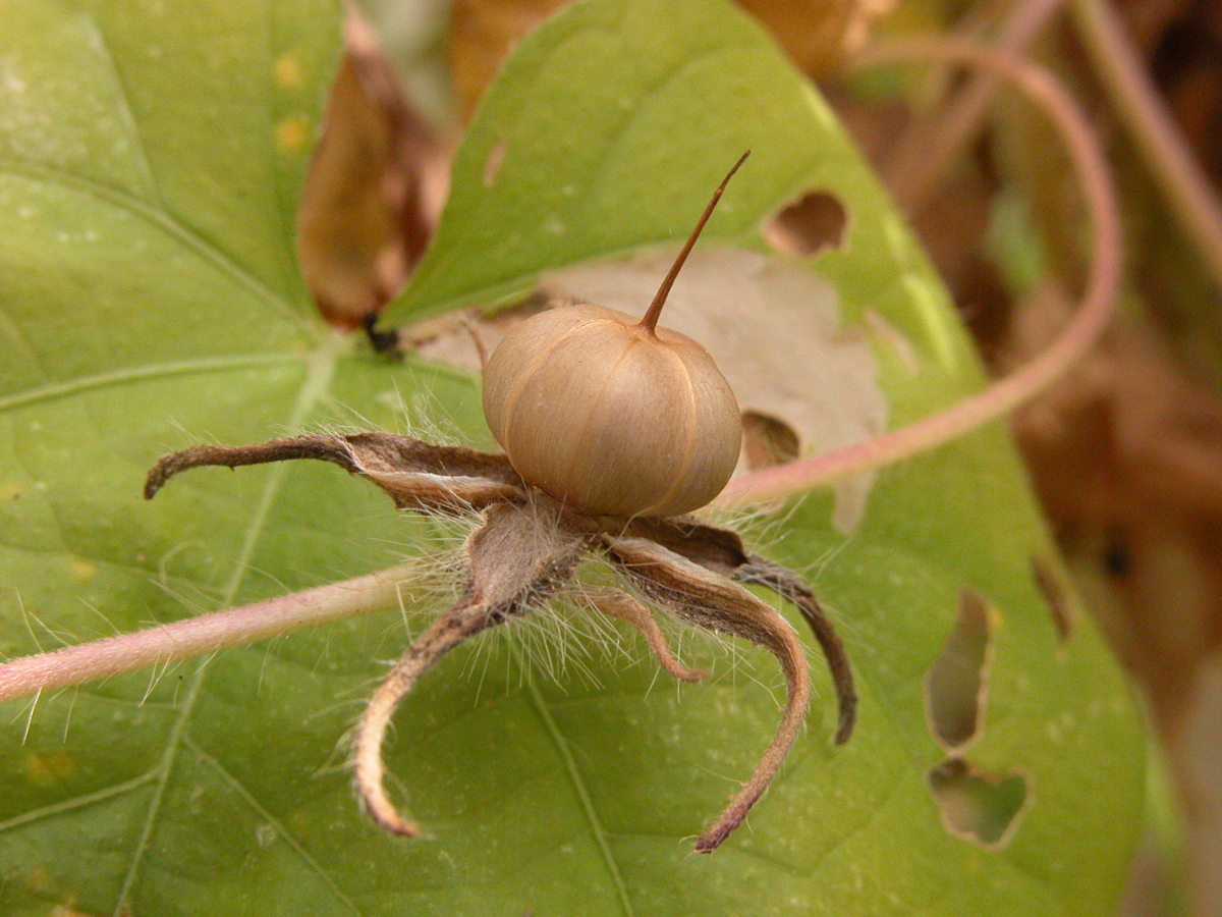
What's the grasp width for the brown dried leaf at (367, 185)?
0.8 centimetres.
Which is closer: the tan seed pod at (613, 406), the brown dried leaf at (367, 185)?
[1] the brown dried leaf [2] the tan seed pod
2
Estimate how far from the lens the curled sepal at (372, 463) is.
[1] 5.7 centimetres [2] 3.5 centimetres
1
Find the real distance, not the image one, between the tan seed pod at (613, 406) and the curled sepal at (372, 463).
1.0 centimetres.
